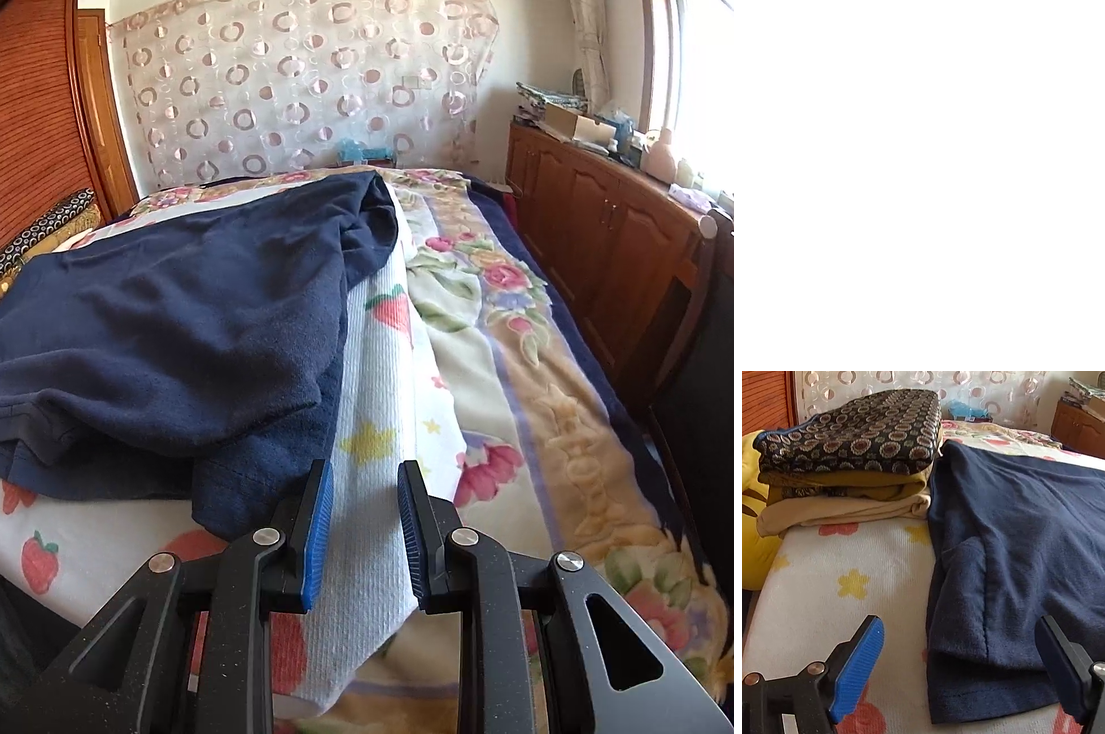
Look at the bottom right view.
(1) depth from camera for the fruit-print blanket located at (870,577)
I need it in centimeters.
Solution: 17.1
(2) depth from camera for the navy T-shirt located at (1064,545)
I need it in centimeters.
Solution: 16.9
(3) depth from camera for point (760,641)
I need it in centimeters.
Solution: 12.9
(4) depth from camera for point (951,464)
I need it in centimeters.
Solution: 24.9
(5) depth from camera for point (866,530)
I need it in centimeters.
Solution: 20.5
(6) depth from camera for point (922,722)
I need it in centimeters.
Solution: 10.1
